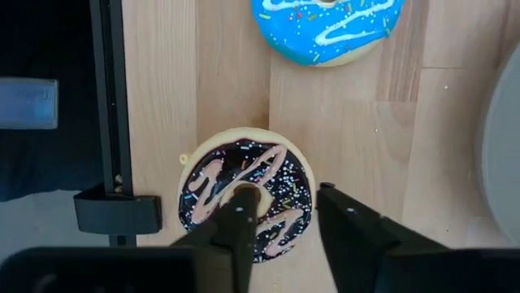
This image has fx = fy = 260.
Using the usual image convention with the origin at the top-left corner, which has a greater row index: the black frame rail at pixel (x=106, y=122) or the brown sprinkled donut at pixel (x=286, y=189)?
the brown sprinkled donut
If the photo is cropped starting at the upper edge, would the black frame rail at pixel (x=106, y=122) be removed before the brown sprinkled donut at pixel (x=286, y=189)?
yes
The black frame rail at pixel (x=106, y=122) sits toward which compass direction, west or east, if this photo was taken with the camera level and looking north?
west
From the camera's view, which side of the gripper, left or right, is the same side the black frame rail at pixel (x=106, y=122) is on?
left
